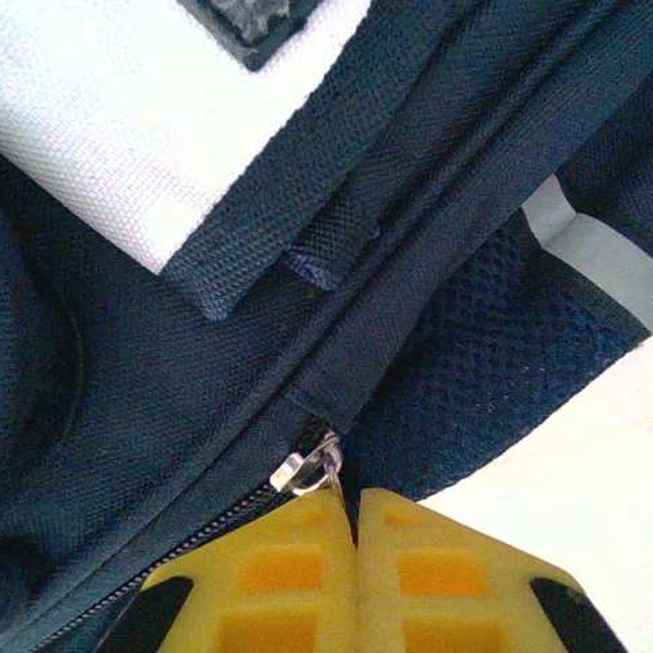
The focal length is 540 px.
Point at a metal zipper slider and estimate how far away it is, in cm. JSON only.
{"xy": [299, 475], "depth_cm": 9.6}
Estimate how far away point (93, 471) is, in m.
0.095
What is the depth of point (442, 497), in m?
0.161
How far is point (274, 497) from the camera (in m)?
0.099
